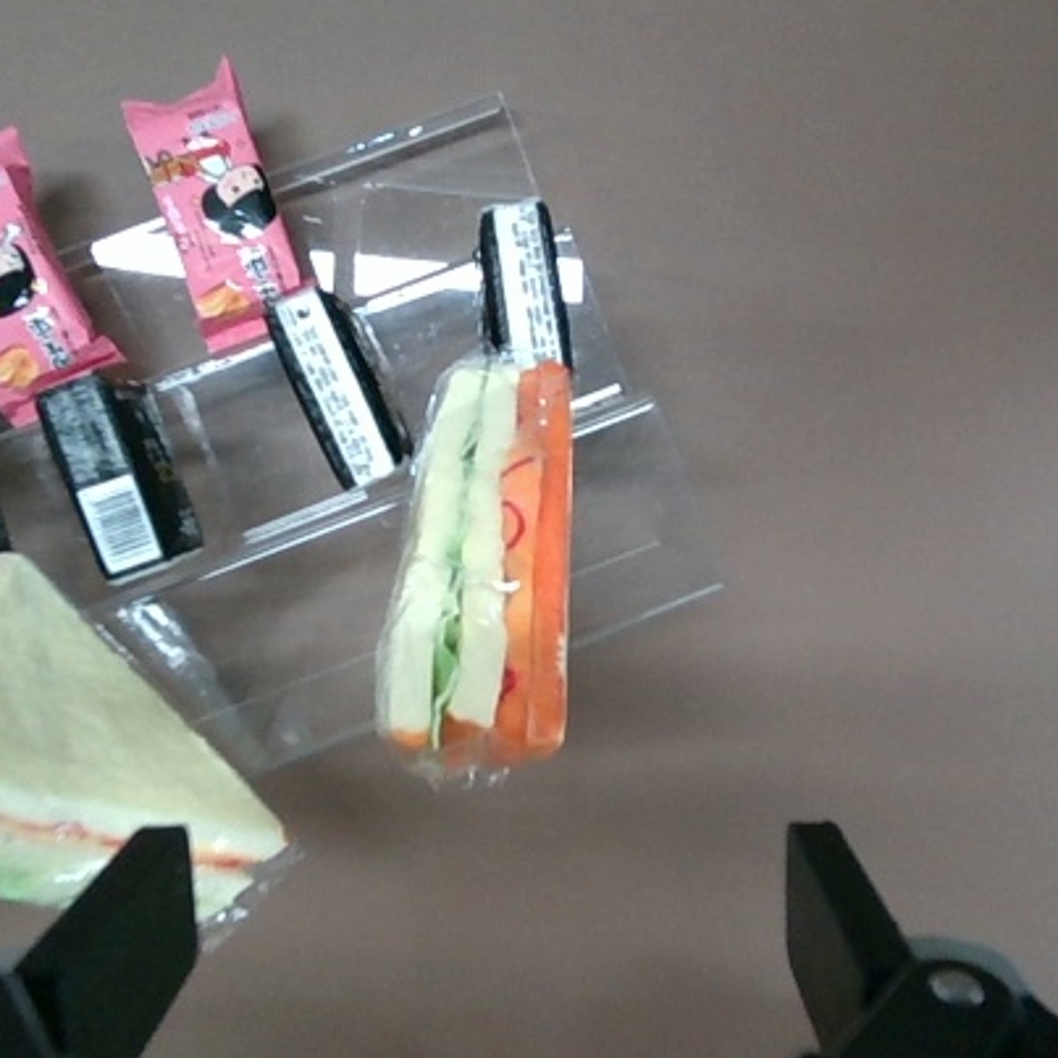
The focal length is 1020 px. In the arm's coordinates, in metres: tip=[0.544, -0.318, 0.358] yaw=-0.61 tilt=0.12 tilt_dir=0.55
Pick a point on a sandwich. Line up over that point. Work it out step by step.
Sandwich: pixel (473, 657)
Spot straight below the gripper: (509, 672)
Offset right in the picture ~ -0.009 m
Offset up in the picture ~ 0.005 m
Picture right, in the arm's axes = (cos(yaw), sin(yaw)) = (cos(-0.61), sin(-0.61)) = (0.820, -0.573)
Picture up, in the arm's axes = (-sin(yaw), cos(yaw)) = (0.573, 0.820)
Move = offset right * picture right + offset up * picture up = -0.009 * (0.820, -0.573) + 0.005 * (0.573, 0.820) = (-0.005, 0.009) m
Target = tip + move = (0.544, -0.318) + (-0.005, 0.009) = (0.539, -0.309) m
Length of the move = sqrt((-0.005)**2 + 0.009**2) = 0.010 m
Lined up before the move (within 0.02 m)? 0.010 < 0.02, so yes
